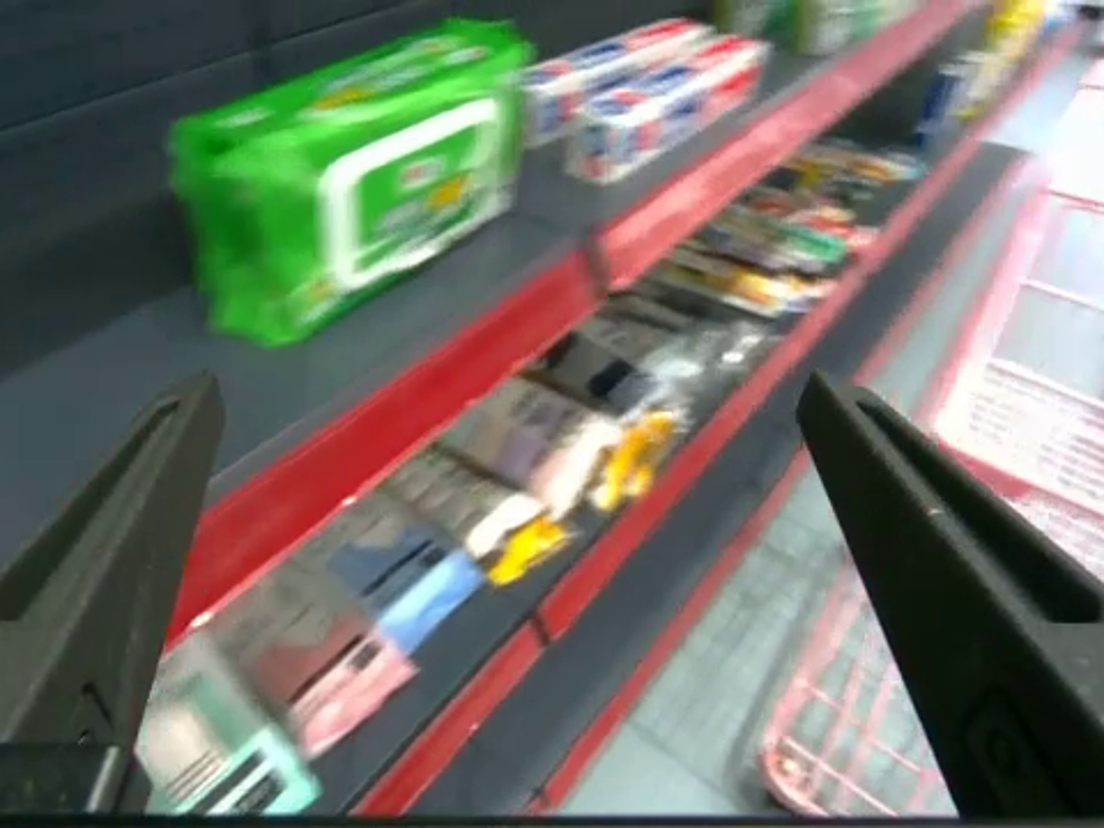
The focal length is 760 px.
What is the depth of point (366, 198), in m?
0.360
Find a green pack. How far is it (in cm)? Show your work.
Pixel: (350, 169)
Edge pixels: (328, 67), (403, 270)
Apparent size = √((403 - 328)² + (270 - 67)²) = 216 px
Physical size ≈ 10.7 cm
Distance from the camera = focal length × physical size / apparent size = 760 × 10.7 / 216 = 37.6 cm
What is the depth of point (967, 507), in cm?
9.7
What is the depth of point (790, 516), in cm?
143.6
